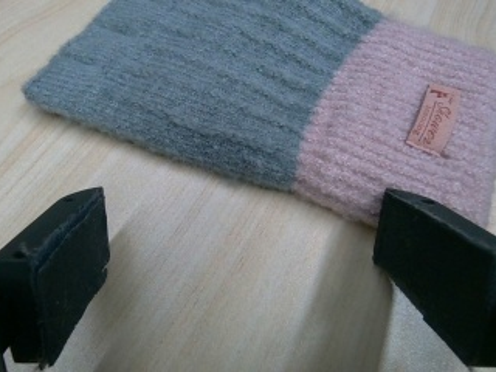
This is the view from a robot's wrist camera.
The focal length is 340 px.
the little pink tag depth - 112 mm
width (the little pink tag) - 12 mm
